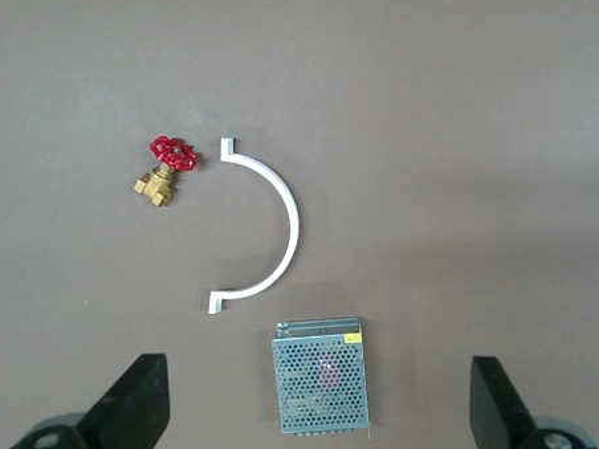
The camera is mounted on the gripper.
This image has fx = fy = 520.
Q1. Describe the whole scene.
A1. A brass valve with a red handle, a white C-shaped piece with bent ends, and a perforated metal box lie spread out on a plain grey-brown surface. Two dark gripper fingers show at the bottom corners of the view.

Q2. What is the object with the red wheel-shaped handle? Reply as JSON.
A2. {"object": "valve"}

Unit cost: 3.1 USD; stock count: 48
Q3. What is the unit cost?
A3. The unit cost is 3.1 USD.

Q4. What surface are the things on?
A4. They are on a plain, smooth grey-brown surface.

